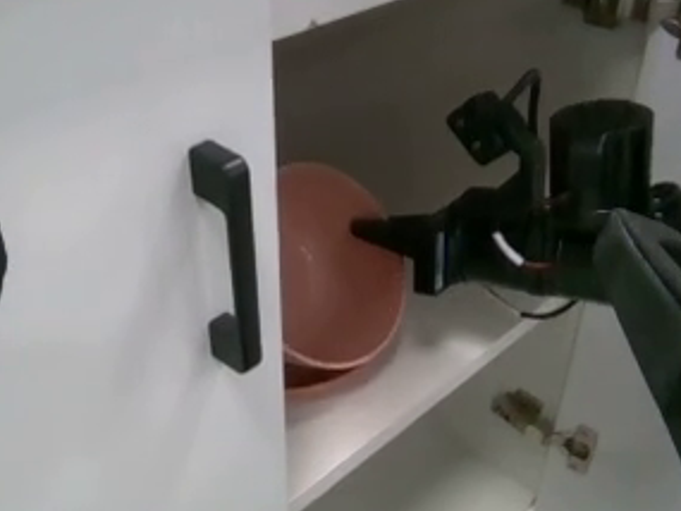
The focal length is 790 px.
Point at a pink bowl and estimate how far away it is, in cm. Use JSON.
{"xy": [340, 275], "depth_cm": 60.7}
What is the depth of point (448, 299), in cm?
65.7
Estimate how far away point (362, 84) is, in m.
0.775
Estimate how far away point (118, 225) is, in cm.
28.1
